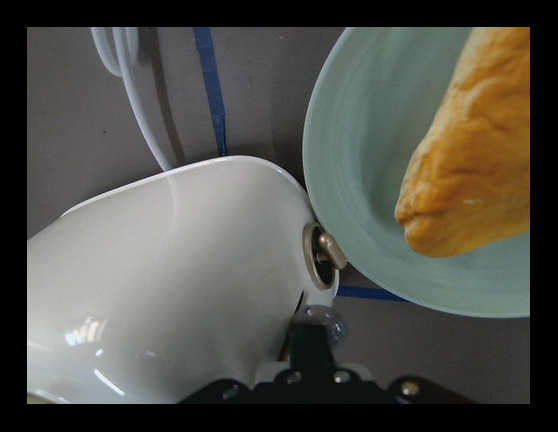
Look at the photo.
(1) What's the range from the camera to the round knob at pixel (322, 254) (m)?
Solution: 0.206 m
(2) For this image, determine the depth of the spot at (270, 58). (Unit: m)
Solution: 0.206 m
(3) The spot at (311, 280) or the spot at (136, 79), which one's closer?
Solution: The spot at (311, 280)
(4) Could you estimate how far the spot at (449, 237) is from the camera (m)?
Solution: 0.193 m
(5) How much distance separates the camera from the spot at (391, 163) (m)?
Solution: 0.215 m
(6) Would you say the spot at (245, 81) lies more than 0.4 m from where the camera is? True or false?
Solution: False
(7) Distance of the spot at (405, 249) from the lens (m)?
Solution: 0.236 m
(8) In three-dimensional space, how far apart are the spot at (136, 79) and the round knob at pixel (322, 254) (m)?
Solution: 0.163 m
